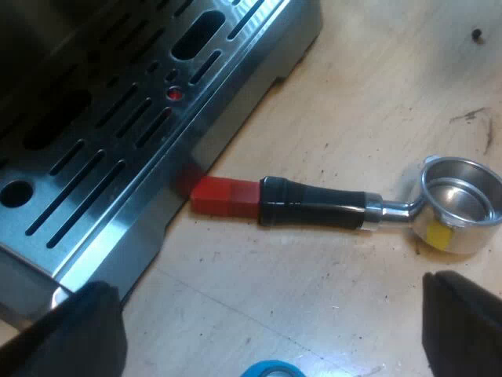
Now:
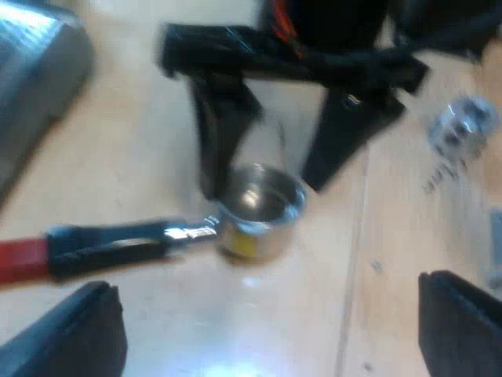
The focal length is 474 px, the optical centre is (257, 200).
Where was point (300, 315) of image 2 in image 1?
hidden
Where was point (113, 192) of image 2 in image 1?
[317, 158]
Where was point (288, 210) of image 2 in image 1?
[489, 212]
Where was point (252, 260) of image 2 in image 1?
[439, 254]
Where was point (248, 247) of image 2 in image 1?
[442, 239]
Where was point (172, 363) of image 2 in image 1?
[346, 324]
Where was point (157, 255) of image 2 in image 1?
[349, 224]
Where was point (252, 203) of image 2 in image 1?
[452, 197]
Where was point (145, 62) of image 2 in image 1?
[366, 41]
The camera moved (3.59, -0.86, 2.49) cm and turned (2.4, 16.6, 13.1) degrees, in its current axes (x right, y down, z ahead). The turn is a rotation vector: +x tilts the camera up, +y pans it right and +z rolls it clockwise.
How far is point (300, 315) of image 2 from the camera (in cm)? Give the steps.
Same point in image 1: hidden, so can't triangulate
Estimated depth: about 30.4 cm
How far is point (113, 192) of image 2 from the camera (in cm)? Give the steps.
Same point in image 1: (317, 158)
Lens distortion: small
Corrected for the turn = (317, 158) rotated by (-2.4, -16.6, -13.1) degrees = (171, 181)
Disparity in x = 171 - 113 = 58 px
Pixels from centre = 171 - 257 = -86 px
Depth = (focal length * move right - pixels from centre * move ahead) / disparity = (474 * 3.59 - (-86) * 2.49) / 58 = (1701.66 - (-214.14)) / 58 = 1915.8 / 58 = 33.0 cm
